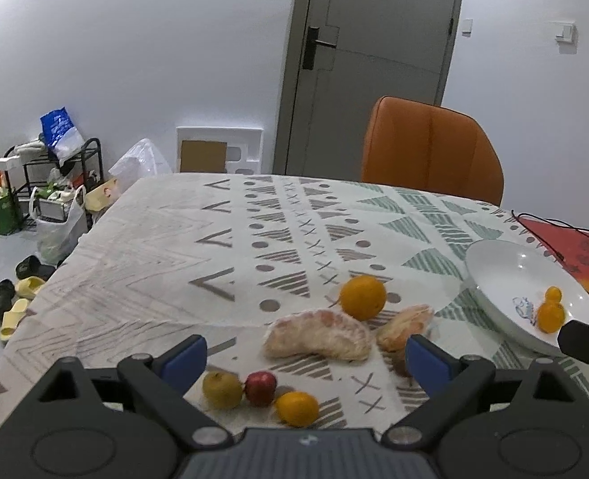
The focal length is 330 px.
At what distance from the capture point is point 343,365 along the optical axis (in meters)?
0.252

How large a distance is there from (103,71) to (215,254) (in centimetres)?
172.2

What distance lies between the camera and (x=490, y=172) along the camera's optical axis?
0.848m

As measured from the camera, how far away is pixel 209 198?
1.588 ft

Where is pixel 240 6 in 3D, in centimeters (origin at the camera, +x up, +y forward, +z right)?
(118.2, 136.6, -28.5)

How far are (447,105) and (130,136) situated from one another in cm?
178.2

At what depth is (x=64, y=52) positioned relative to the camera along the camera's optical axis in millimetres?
1308

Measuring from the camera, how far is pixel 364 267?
1.196ft

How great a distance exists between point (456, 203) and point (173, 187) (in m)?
0.524

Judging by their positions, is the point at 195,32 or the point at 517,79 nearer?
the point at 517,79

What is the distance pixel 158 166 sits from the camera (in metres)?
1.562

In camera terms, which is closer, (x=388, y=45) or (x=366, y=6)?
(x=366, y=6)

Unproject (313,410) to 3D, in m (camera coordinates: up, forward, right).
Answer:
(-0.112, 0.198, 0.012)

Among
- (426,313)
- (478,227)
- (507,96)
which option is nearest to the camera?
(426,313)

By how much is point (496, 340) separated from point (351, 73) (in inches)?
64.78

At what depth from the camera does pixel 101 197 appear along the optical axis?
5.044 feet

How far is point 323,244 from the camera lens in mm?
398

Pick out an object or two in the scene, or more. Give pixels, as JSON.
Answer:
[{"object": "dark fruit", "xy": [401, 362]}]
